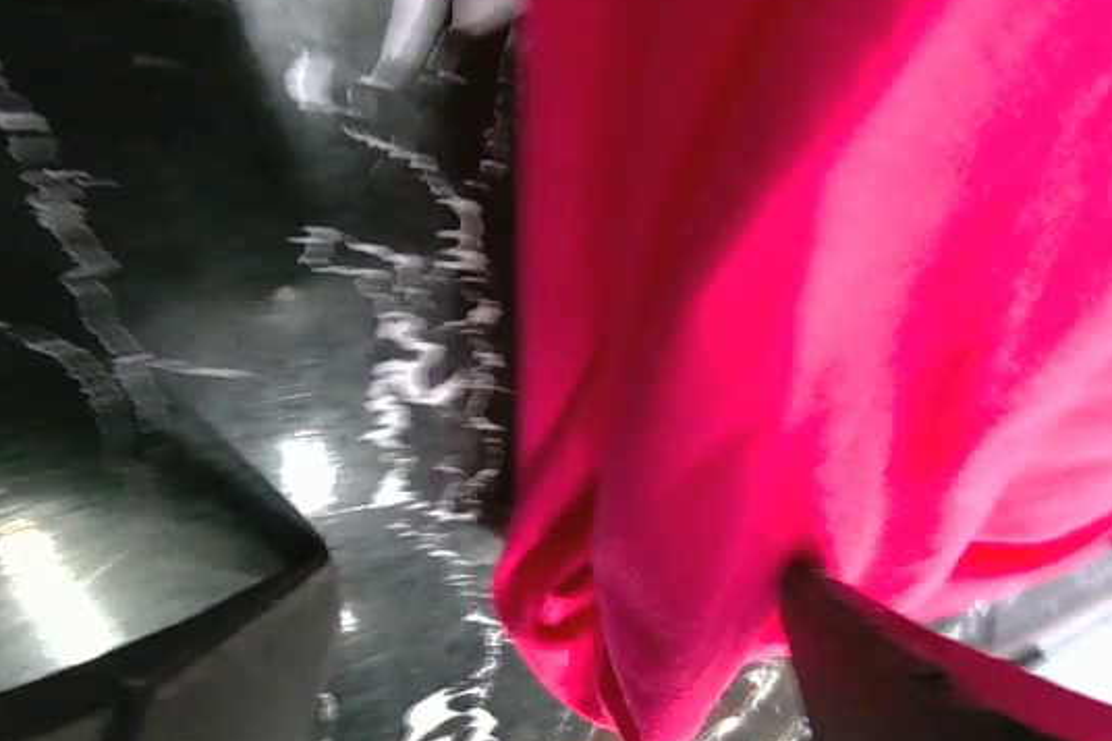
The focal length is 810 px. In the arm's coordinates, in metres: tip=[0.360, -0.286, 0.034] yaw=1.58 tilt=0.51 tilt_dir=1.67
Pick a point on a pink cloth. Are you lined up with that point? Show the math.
Pink cloth: pixel (872, 306)
Going straight down, the gripper lands at: (552, 579)
Offset right in the picture ≈ 0.042 m
Offset up in the picture ≈ 0.058 m
Picture right, in the arm's axes = (cos(yaw), sin(yaw)) = (cos(1.58), sin(1.58)) = (-0.009, 1.000)
Picture up, in the arm's axes = (-sin(yaw), cos(yaw)) = (-1.000, -0.009)
Move = offset right × picture right + offset up × picture up = 0.042 × (-0.009, 1.000) + 0.058 × (-1.000, -0.009) = (-0.058, 0.041) m
New position = tip + move = (0.360, -0.286) + (-0.058, 0.041) = (0.302, -0.245) m
Distance to move = √((-0.058)² + 0.041²) = 0.071 m
Lined up (within 0.02 m)? 0.071 ≥ 0.02, so no
